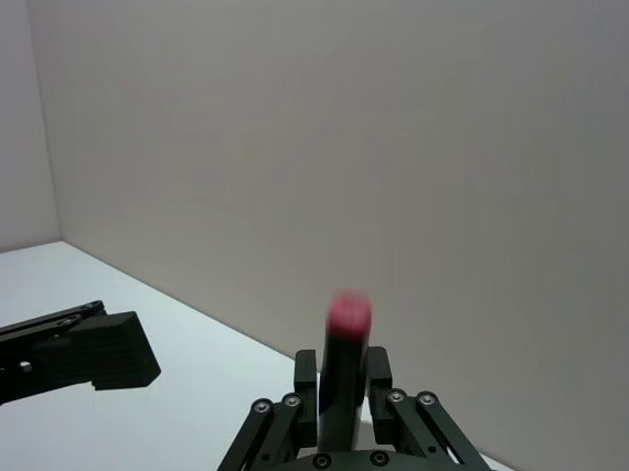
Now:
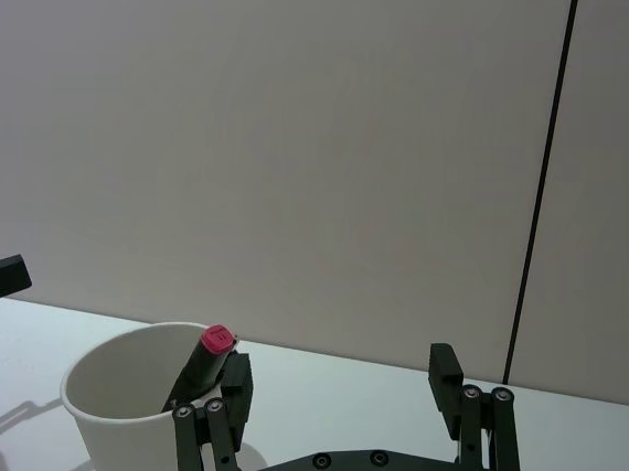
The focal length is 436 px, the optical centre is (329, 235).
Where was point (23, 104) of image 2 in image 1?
[241, 139]
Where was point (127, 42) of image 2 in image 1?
[348, 90]
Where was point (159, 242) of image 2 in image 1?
[338, 292]
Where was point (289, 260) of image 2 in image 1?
[480, 348]
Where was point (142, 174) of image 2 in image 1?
[336, 222]
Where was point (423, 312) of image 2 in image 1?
out of view
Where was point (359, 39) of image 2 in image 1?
out of view
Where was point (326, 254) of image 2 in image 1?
[529, 353]
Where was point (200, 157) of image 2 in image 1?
[400, 216]
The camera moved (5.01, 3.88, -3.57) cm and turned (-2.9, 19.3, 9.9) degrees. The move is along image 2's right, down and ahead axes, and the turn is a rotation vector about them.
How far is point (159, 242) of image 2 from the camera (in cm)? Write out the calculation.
Same point in image 1: (338, 292)
Lens distortion: small
Without the rotation = (338, 292) rotated by (2.9, -19.3, -9.9) degrees = (196, 282)
Shift in y = 282 - 242 = 40 px
Pixels from centre = 282 - 235 = 47 px
Depth = (focal length * move down - pixels from centre * move ahead) / shift = (436 * 3.88 - 47 * (-3.57)) / 40 = (1691.68 - (-167.79)) / 40 = 1859.47 / 40 = 46.5 cm
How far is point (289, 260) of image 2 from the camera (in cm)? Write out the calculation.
Same point in image 1: (480, 348)
Lens distortion: small
Without the rotation = (480, 348) rotated by (2.9, -19.3, -9.9) degrees = (341, 305)
Shift in x = 341 - 289 = 52 px
Pixels from centre = 341 - 329 = 12 px
Depth = (focal length * move right - pixels from centre * move ahead) / shift = (436 * 5.01 - 12 * (-3.57)) / 52 = (2184.36 - (-42.84)) / 52 = 2227.2 / 52 = 42.8 cm
